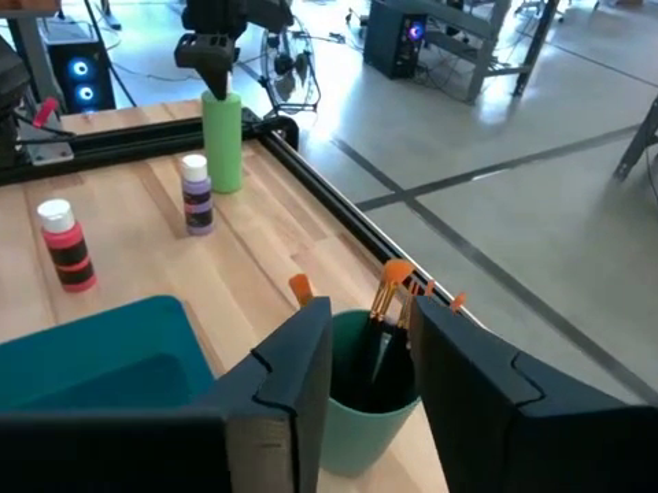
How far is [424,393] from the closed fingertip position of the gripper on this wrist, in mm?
21

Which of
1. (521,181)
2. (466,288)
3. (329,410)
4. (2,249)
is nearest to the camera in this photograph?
(329,410)

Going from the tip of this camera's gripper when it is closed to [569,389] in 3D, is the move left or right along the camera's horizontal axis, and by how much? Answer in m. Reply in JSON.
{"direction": "right", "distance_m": 0.021}

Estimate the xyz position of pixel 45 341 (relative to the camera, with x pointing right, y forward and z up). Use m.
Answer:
(-0.224, 0.356, -0.076)

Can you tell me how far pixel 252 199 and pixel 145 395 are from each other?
314 mm

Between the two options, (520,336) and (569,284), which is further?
(569,284)

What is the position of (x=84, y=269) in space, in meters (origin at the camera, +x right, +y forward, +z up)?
(-0.250, 0.459, -0.023)

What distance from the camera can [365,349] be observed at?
0.333 m

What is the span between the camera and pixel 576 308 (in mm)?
1757

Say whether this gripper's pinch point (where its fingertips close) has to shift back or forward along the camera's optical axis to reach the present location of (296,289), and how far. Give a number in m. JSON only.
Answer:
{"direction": "forward", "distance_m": 0.176}

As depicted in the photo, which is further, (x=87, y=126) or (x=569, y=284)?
(x=569, y=284)

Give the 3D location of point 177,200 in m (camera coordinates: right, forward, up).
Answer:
(-0.205, 0.609, 0.063)

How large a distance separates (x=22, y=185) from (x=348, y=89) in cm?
286.3

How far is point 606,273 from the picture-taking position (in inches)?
76.50

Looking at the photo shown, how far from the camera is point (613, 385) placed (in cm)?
149.0

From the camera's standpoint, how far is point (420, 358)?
95 millimetres

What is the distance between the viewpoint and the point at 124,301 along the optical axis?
18.40 inches

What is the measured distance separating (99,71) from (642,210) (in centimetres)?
286.5

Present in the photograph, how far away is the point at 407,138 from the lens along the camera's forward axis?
2.721m

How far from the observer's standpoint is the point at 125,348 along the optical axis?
0.403 m

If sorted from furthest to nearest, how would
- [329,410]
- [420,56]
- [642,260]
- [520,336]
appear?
[420,56] → [642,260] → [520,336] → [329,410]

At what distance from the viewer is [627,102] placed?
362.1cm

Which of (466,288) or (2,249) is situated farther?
(466,288)

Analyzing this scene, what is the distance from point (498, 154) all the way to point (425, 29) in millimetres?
1328

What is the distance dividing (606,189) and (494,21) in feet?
4.449

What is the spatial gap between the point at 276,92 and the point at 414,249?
1.267 meters

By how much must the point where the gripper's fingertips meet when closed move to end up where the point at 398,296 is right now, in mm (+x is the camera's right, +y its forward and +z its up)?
(37, 208, -18)
